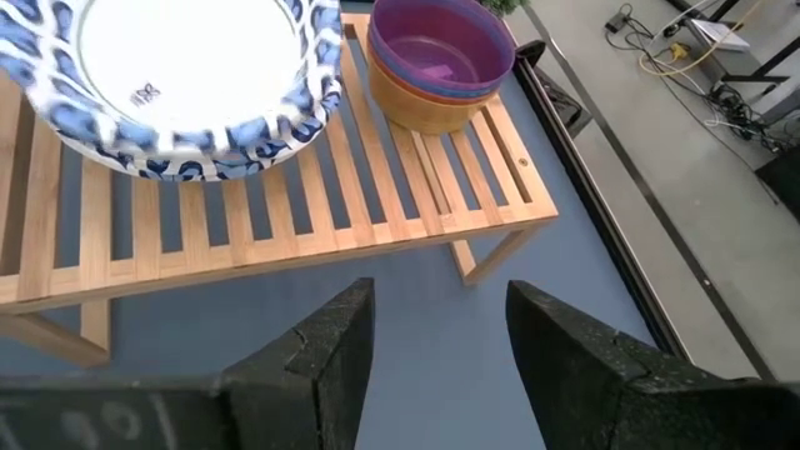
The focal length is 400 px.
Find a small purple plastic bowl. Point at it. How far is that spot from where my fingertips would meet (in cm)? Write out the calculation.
Where the fingertips would meet: at (446, 295), depth: about 10.9 cm
Small purple plastic bowl: at (440, 39), depth: about 36.0 cm
Forward = object depth - fingertip depth = 36.0 - 10.9 = 25.1 cm
Right of the fingertips: about 1.9 cm
Down from the fingertips: about -18.6 cm
Straight-line distance = sqrt(forward^2 + right^2 + down^2) = sqrt(25.1^2 + 1.9^2 + (-18.6)^2) = 31.3 cm
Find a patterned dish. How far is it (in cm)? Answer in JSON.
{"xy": [188, 89], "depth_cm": 28.3}
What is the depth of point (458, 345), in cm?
45.3
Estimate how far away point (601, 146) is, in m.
2.070
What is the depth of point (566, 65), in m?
2.348
